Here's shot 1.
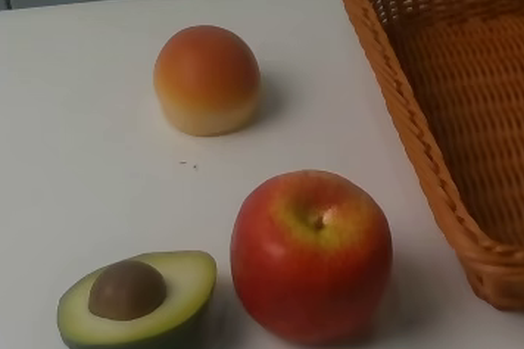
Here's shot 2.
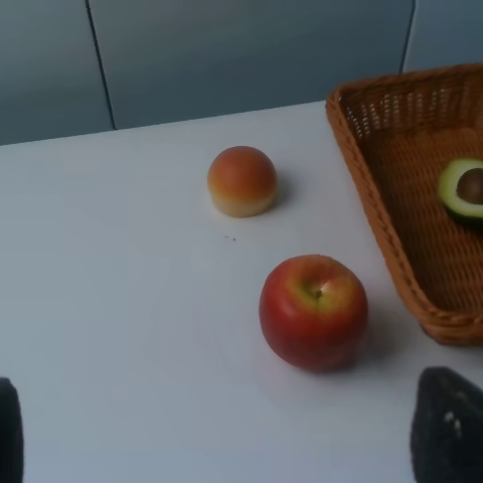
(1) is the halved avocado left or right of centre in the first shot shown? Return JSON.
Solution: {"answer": "left"}
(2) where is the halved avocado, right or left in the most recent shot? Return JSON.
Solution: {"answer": "right"}
